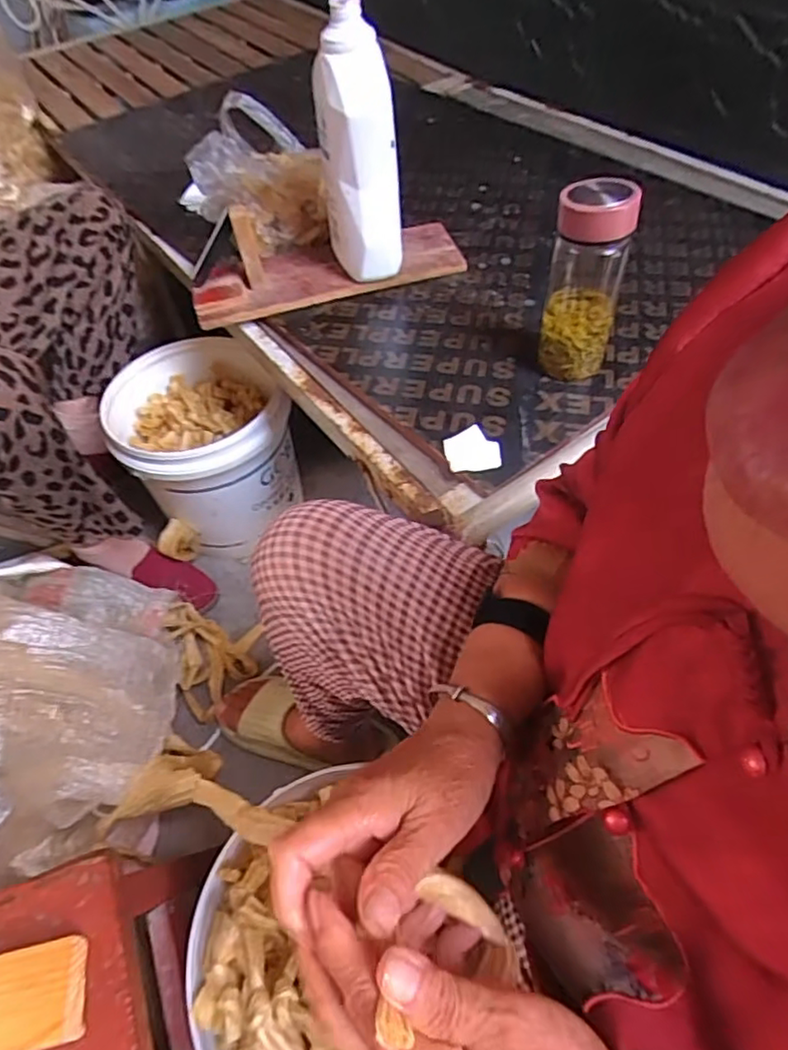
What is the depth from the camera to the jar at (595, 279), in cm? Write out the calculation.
Edge pixels: (603, 176), (573, 382)
True size across the view ≈ 21.3 cm
Size in the image = √((603 - 573)² + (382 - 176)²) = 208 px
Focal length ≈ 610 px
Distance = focal length × true size / size in the image = 610 × 21.3 / 208 = 62.5 cm
